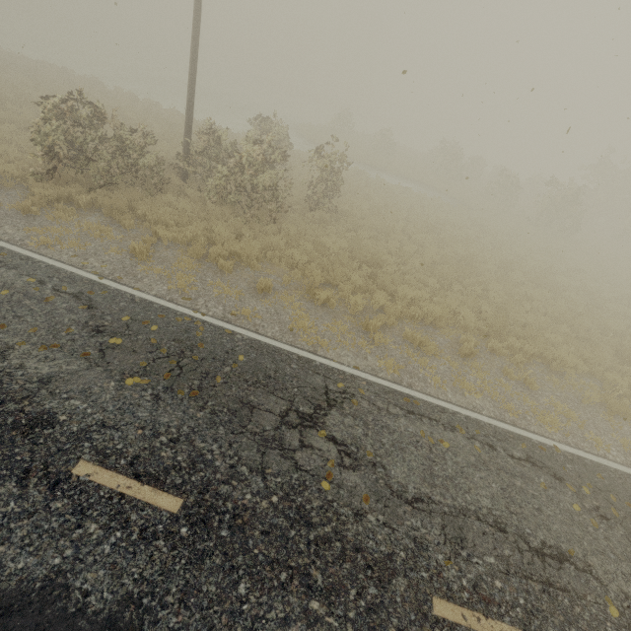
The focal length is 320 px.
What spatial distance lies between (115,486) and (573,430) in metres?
9.50

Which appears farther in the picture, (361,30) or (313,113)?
(361,30)

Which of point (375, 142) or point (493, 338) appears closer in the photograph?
point (493, 338)

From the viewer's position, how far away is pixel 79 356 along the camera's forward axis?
5.52 metres

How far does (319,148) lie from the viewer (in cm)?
1295

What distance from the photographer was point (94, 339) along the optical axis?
232 inches

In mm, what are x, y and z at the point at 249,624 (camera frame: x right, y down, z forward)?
(-723, 3408, 3479)

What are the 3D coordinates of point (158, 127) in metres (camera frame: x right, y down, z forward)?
(-9.38, -11.20, 18.81)

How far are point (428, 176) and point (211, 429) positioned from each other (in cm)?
2909

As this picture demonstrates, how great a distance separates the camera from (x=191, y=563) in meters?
3.75

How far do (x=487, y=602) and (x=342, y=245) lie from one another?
33.6 feet

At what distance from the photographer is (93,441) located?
4.51m

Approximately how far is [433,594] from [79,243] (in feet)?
34.6

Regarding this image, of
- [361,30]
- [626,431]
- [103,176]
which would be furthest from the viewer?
[361,30]

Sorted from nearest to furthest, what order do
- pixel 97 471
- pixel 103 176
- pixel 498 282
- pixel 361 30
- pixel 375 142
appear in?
pixel 97 471 < pixel 103 176 < pixel 498 282 < pixel 375 142 < pixel 361 30

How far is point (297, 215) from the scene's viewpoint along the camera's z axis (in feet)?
44.4

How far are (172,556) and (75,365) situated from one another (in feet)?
11.5

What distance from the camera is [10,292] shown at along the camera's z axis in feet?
20.6

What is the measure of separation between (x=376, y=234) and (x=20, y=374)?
1282 centimetres

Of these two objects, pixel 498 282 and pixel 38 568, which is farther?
pixel 498 282

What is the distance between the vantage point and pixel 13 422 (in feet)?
14.5

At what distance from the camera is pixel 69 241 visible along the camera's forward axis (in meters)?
8.18

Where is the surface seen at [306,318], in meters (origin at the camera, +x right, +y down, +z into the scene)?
(-0.24, 0.09, 8.24)
